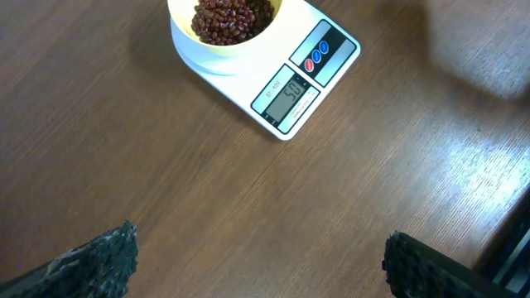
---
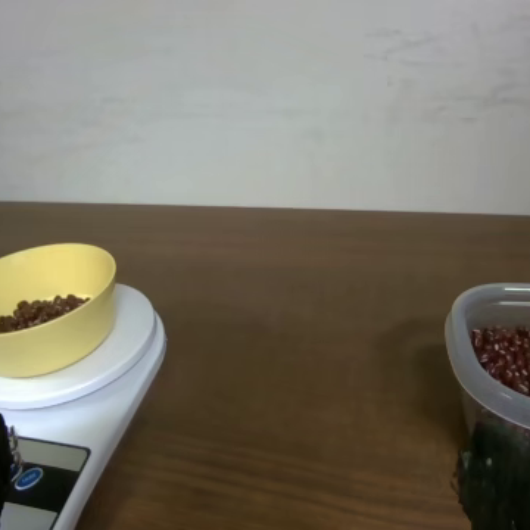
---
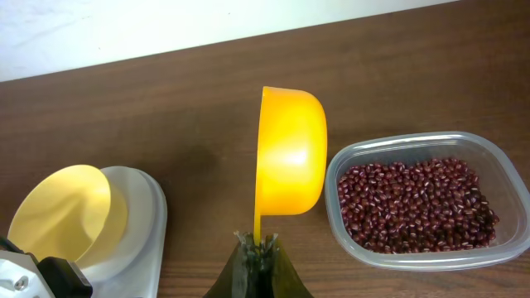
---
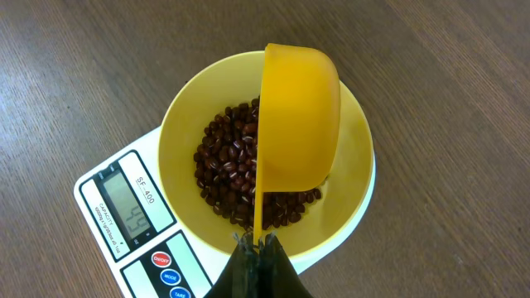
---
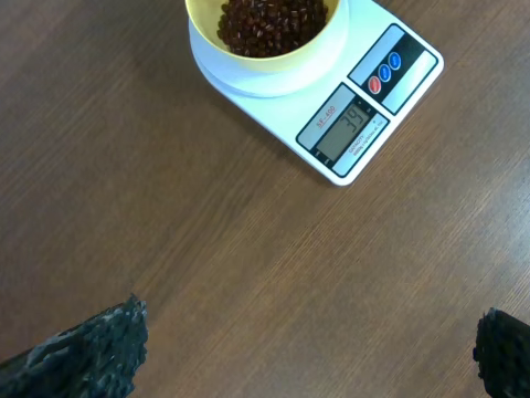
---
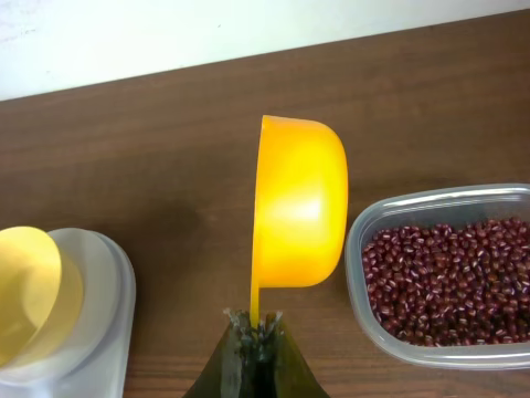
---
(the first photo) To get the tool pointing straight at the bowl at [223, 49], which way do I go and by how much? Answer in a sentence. Correction is 41 mm left and 44 mm up.
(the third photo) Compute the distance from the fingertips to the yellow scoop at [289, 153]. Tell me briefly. 34 mm from the fingertips.
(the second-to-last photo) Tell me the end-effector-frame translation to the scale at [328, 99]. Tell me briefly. About 10 mm right, 12 mm up and 253 mm forward.
